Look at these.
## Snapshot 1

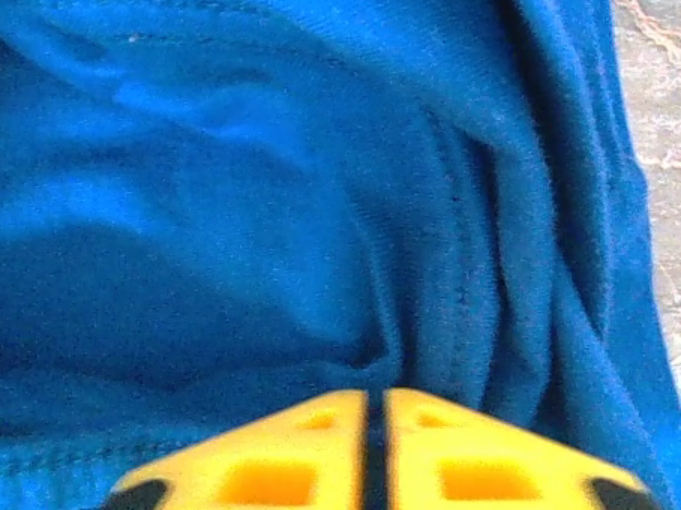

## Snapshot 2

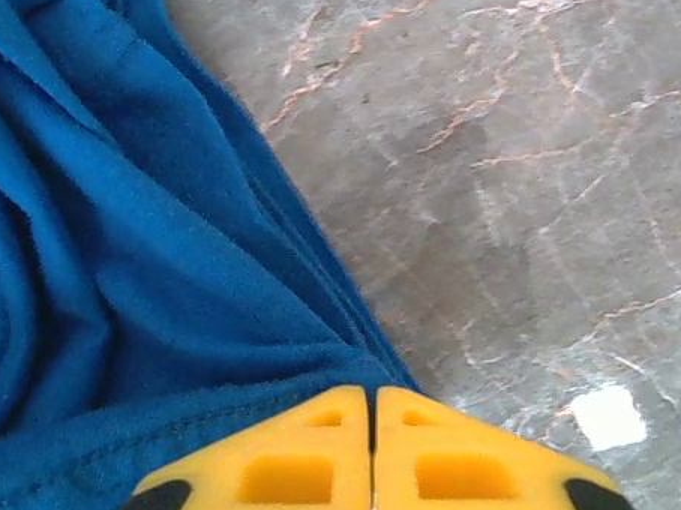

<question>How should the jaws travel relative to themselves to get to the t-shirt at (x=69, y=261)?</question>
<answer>left by 6.3 centimetres, up by 0.8 centimetres, forward by 3.3 centimetres</answer>
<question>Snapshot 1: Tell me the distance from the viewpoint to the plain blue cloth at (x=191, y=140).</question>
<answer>11.4 centimetres</answer>
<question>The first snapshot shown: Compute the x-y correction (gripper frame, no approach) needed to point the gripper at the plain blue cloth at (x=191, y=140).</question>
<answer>left by 3.6 centimetres, up by 3.2 centimetres</answer>
